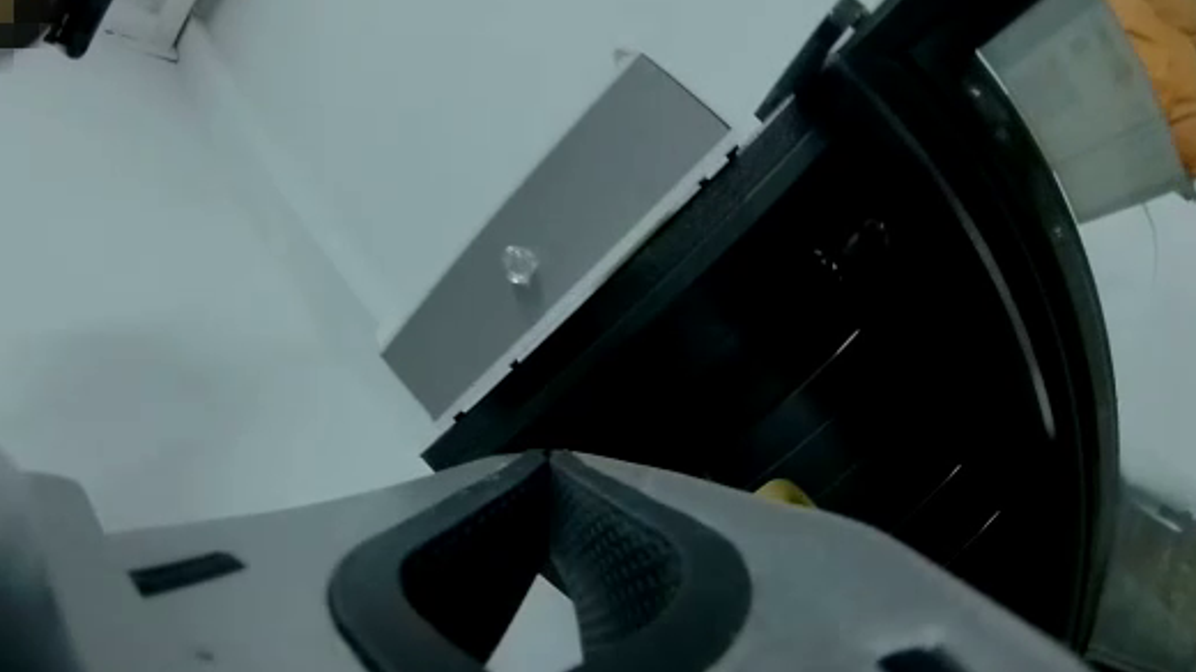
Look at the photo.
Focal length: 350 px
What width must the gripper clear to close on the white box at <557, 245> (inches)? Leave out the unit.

2.6

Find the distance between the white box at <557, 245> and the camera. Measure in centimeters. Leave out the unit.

17.8

